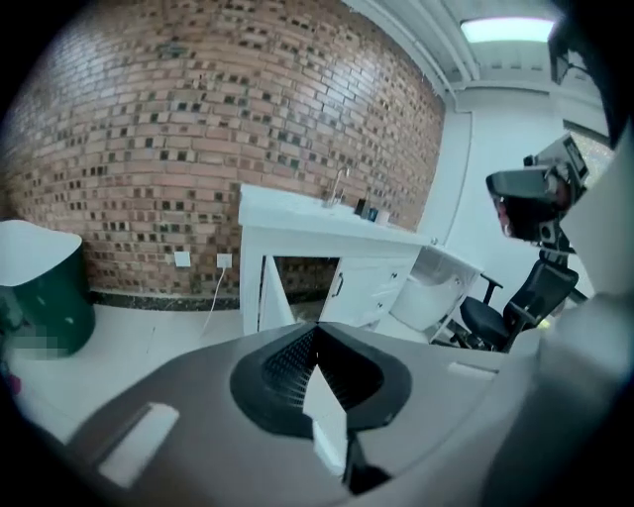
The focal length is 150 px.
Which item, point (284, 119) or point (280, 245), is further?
point (284, 119)

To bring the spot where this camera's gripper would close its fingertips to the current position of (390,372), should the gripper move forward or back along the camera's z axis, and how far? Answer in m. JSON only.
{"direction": "back", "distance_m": 0.064}

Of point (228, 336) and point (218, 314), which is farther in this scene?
point (218, 314)

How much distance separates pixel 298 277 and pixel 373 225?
2.387 ft

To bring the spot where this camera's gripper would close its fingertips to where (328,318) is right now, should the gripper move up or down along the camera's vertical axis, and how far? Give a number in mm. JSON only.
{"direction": "down", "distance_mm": 274}

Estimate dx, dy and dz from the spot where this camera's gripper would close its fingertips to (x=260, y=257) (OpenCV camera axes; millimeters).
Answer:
(-177, -33, 299)

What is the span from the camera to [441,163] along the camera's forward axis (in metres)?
1.324

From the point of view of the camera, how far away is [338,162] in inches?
34.34

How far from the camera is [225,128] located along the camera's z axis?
525 mm

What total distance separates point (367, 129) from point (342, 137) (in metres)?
0.232

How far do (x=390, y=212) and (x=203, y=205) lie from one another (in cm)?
143.2

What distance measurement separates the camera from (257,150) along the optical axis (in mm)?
643

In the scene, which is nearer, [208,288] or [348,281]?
[348,281]

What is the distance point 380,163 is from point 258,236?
1109 mm

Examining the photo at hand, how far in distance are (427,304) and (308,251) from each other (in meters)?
1.199

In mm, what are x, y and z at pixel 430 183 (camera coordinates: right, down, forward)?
(1308, -793, 1446)

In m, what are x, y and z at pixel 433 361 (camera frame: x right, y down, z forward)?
(0.047, 0.046, 0.045)

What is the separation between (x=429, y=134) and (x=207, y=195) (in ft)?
6.695

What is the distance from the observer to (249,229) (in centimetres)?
35.8

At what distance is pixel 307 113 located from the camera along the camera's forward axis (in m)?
0.654

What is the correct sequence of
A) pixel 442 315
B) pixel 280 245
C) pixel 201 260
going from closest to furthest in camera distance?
pixel 280 245, pixel 201 260, pixel 442 315

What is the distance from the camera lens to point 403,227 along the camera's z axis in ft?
4.915

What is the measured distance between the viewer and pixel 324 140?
76.7cm

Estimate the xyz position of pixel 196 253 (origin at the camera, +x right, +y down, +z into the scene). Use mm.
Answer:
(-696, 19, 708)

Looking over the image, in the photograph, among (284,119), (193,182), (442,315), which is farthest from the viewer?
(442,315)

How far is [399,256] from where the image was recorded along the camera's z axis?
2.524ft

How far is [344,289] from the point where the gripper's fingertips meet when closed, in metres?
0.560
